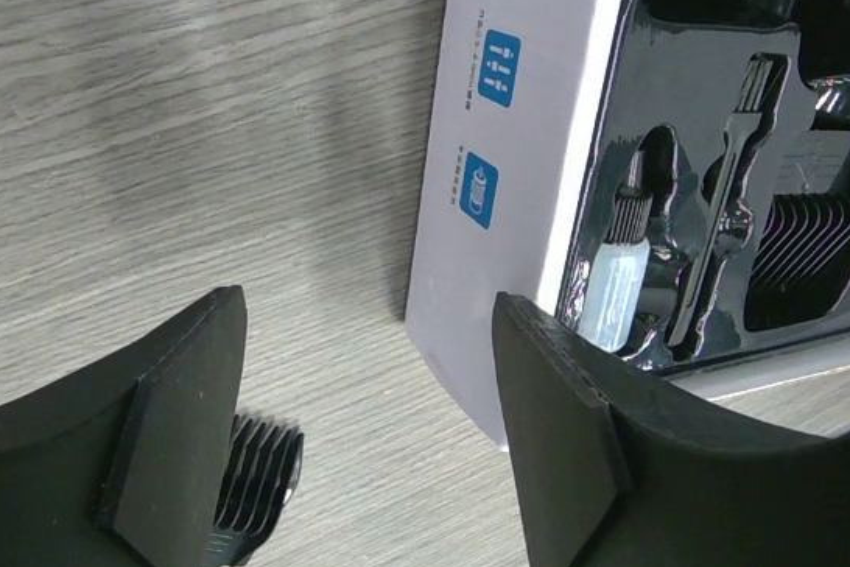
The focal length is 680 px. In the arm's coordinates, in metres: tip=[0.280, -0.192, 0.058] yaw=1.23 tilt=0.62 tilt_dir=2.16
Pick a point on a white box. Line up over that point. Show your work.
White box: pixel (505, 137)
Where the gripper would land: (302, 226)
Offset right in the picture: about 0.035 m
Offset up in the picture: about 0.032 m
Picture right, in the arm's axes = (cos(yaw), sin(yaw)) = (cos(1.23), sin(1.23)) = (0.334, 0.942)
Picture up, in the arm's axes = (-sin(yaw), cos(yaw)) = (-0.942, 0.334)
Move = offset right * picture right + offset up * picture up = 0.035 * (0.334, 0.942) + 0.032 * (-0.942, 0.334) = (-0.018, 0.044) m
New position = tip + move = (0.280, -0.192) + (-0.018, 0.044) = (0.262, -0.148) m
Length of the move = sqrt((-0.018)^2 + 0.044^2) = 0.048 m
Lined up before the move (within 0.02 m)? 0.048 >= 0.02, so no
